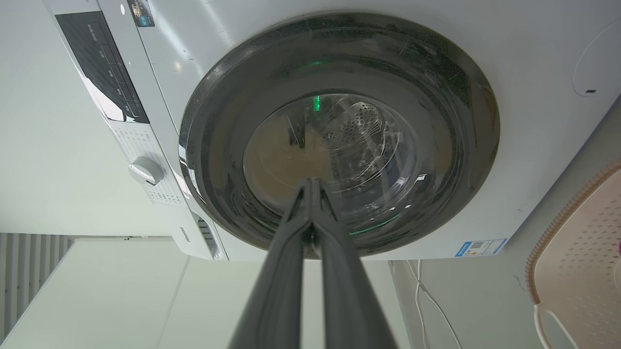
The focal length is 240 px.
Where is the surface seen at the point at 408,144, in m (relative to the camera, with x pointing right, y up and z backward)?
(0.163, 0.046, -0.386)

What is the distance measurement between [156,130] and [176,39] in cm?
17.7

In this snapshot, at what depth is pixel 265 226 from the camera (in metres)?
0.485

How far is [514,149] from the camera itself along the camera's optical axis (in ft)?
1.323

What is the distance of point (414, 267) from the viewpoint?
3.718 feet

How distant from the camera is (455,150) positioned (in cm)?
35.8

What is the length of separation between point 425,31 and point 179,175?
46.8 cm

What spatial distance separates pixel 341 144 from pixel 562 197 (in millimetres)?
458

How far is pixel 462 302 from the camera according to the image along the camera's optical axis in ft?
2.581

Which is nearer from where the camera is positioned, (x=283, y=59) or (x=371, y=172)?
(x=283, y=59)

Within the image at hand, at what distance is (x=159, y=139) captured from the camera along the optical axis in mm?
421

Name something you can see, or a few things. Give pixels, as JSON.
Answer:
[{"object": "basket", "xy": [577, 261]}]

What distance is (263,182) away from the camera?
17.69 inches

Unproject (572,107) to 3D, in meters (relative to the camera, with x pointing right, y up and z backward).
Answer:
(0.425, 0.104, -0.361)

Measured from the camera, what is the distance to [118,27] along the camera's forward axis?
0.986ft

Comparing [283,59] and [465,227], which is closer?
[283,59]

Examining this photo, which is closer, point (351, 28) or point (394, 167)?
point (351, 28)

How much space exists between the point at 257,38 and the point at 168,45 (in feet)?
0.389
